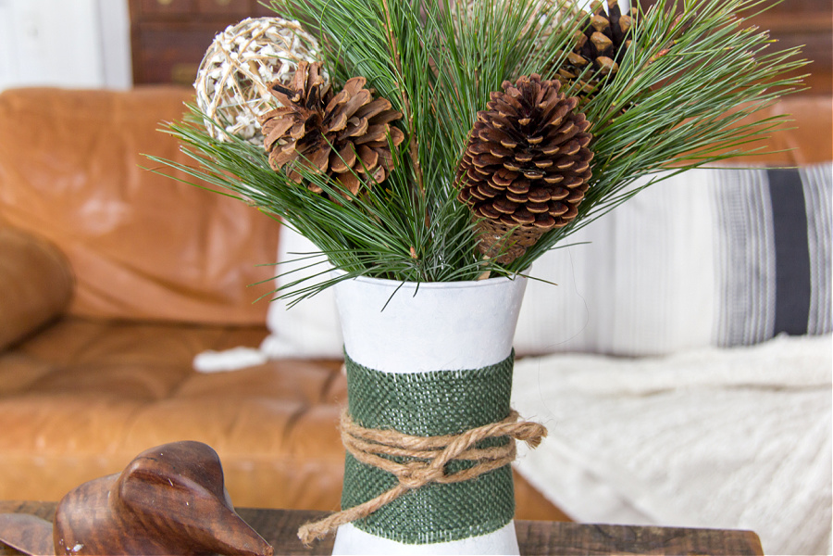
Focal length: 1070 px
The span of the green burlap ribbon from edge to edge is 4 inches.
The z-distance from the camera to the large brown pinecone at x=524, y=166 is 22 inches.
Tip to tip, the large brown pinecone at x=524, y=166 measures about 4 inches.
